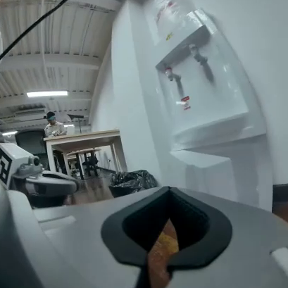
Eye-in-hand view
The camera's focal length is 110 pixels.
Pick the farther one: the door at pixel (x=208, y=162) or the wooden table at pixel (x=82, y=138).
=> The wooden table is farther.
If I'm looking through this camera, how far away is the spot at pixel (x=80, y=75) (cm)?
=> About 299.5 cm from the camera.
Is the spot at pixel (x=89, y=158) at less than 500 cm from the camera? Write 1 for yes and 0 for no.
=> 1
